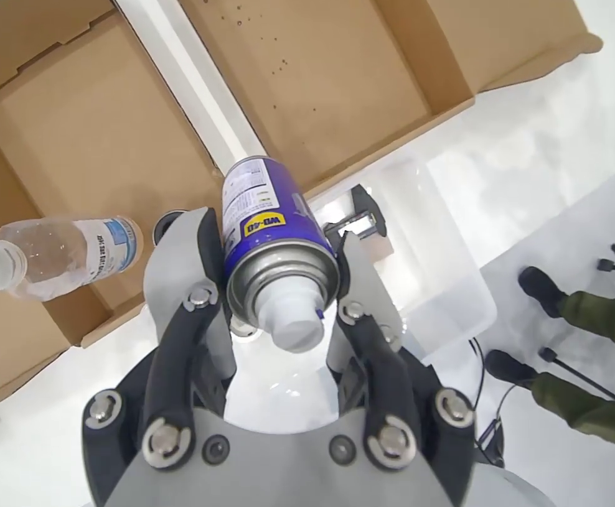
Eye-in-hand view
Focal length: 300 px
Between the surface at (157, 0) and the blue spray can seen at (272, 245), how far is it?
Answer: Close to 37.6 cm.
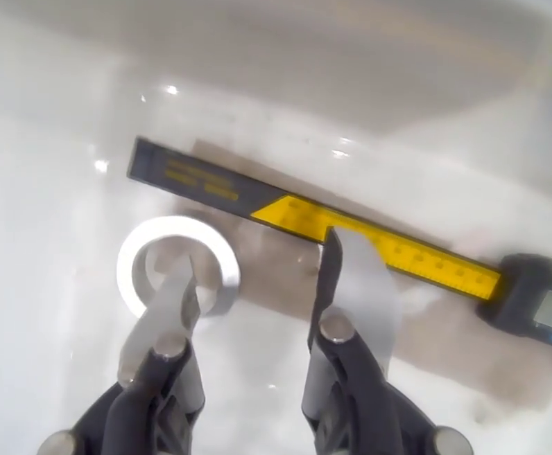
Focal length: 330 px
Between the surface at (227, 303) and the black-and-yellow digital caliper seen at (401, 250), how far is it?
Answer: Close to 7.6 cm.
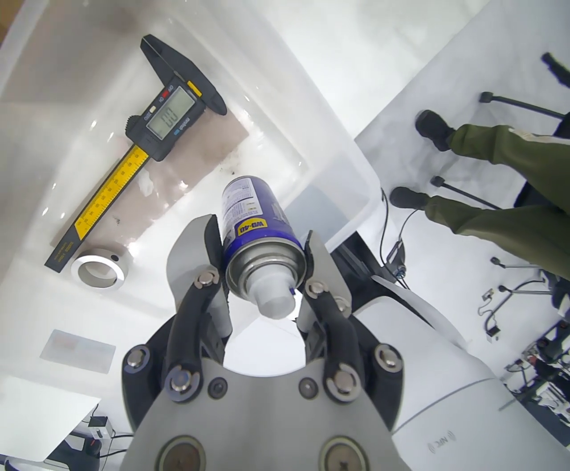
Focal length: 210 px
Between the caliper seen at (133, 164) and the spray can seen at (249, 200), how far is it?
Answer: Close to 11.7 cm.
